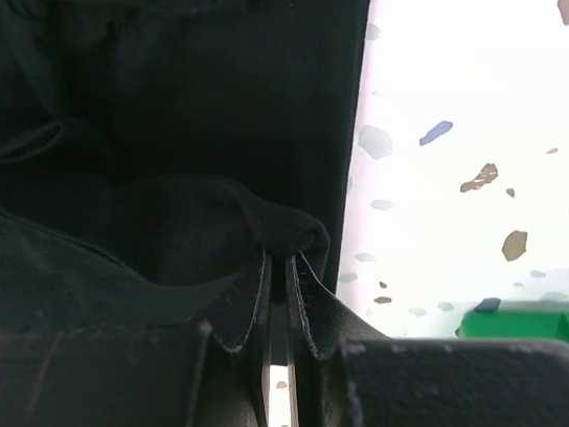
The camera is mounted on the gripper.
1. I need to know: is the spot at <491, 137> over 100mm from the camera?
yes
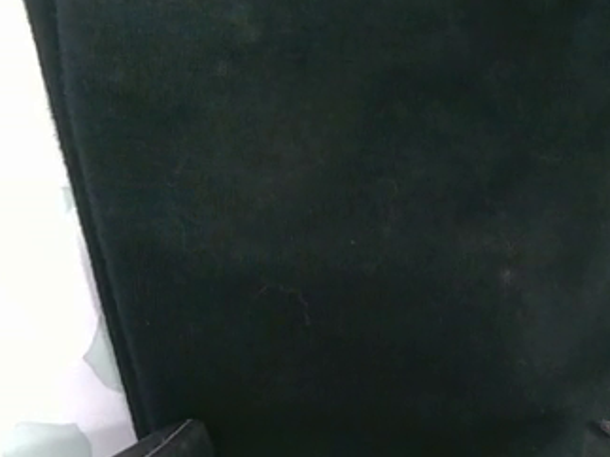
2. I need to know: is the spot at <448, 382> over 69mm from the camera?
yes
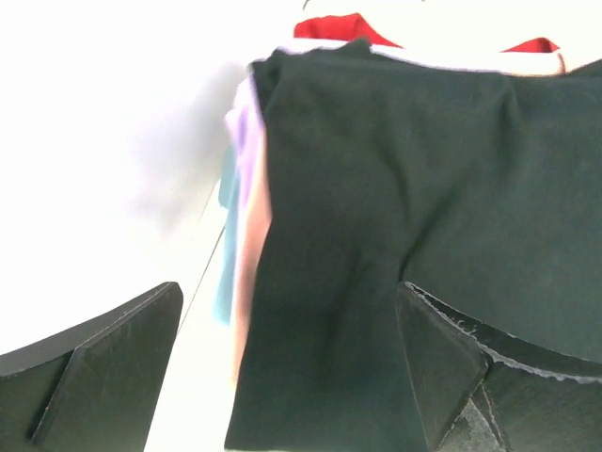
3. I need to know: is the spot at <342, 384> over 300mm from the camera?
no
